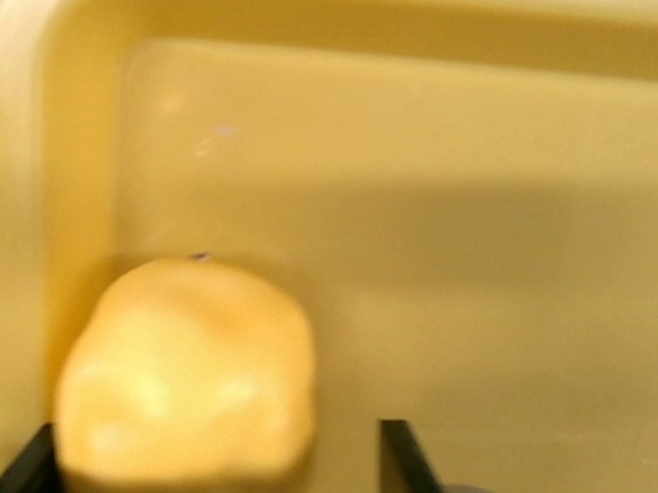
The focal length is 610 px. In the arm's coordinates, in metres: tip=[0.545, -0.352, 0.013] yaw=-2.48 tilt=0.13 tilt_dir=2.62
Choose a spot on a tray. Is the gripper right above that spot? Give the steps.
Tray: pixel (463, 250)
Spot straight below the gripper: (227, 467)
Error right in the picture ≈ 0.066 m
Error up in the picture ≈ 0.057 m
Picture right, in the arm's axes = (cos(yaw), sin(yaw)) = (cos(-2.48), sin(-2.48)) = (-0.789, -0.614)
Picture up, in the arm's axes = (-sin(yaw), cos(yaw)) = (0.614, -0.789)
Move = error right × picture right + error up × picture up = 0.066 × (-0.789, -0.614) + 0.057 × (0.614, -0.789) = (-0.017, -0.085) m
Target = tip + move = (0.545, -0.352) + (-0.017, -0.085) = (0.528, -0.437) m
Length of the move = √((-0.017)² + (-0.085)²) = 0.087 m
Lined up (within 0.02 m)? 0.087 ≥ 0.02, so no
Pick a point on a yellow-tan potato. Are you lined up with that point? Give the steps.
Yellow-tan potato: pixel (186, 404)
Spot straight below the gripper: (227, 467)
Error right in the picture ≈ -0.006 m
Error up in the picture ≈ 0.041 m
Picture right, in the arm's axes = (cos(yaw), sin(yaw)) = (cos(-2.48), sin(-2.48)) = (-0.789, -0.614)
Picture up, in the arm's axes = (-sin(yaw), cos(yaw)) = (0.614, -0.789)
Move = error right × picture right + error up × picture up = -0.006 × (-0.789, -0.614) + 0.041 × (0.614, -0.789) = (0.030, -0.029) m
Target = tip + move = (0.545, -0.352) + (0.030, -0.029) = (0.575, -0.381) m
Length of the move = √(0.030² + (-0.029)²) = 0.042 m
Lined up (within 0.02 m)? 0.042 ≥ 0.02, so no
